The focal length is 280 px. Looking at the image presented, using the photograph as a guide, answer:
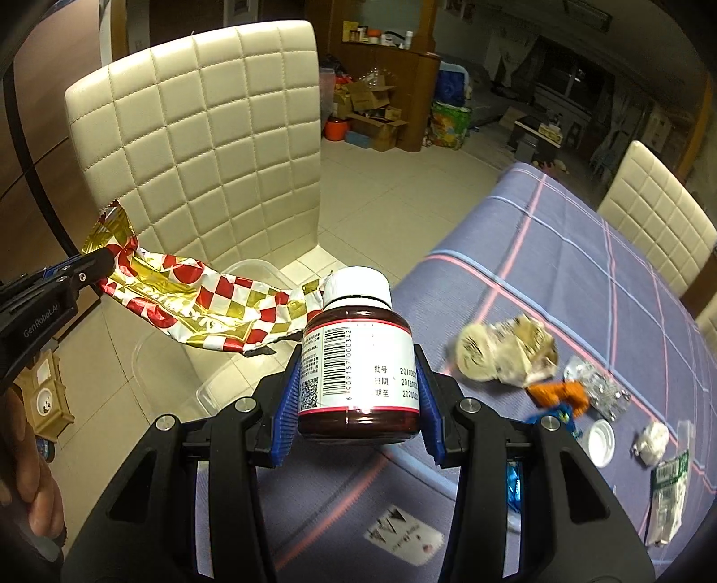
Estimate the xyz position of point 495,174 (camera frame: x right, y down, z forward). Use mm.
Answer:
(1214, -997, 2077)

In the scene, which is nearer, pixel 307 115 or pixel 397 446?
pixel 397 446

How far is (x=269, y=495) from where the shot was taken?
0.114 meters

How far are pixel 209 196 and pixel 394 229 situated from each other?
3.815ft

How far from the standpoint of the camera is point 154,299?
0.139 metres

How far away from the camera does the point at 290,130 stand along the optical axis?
0.387 metres

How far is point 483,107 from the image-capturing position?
260.2 cm

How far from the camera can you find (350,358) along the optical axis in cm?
8.5

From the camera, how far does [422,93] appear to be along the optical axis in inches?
66.28

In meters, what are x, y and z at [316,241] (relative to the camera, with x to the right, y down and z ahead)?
(-0.097, -0.109, 0.643)

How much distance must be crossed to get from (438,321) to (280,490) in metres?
0.155

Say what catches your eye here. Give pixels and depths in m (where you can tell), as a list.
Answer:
- orange scrap (560, 395): 0.143 m
- white card (403, 534)
- green-and-white packet (668, 498)
- small white wad (652, 442)
- crumpled pale wrapper (507, 354): 0.149 m
- shiny foil packet (601, 390)

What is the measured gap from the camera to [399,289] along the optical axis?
0.740 feet

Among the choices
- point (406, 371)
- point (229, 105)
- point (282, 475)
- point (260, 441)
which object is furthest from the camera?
point (229, 105)

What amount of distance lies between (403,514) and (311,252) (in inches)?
23.17

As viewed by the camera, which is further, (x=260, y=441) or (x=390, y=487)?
(x=390, y=487)

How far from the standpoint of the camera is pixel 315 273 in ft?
1.999

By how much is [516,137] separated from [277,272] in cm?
327.2
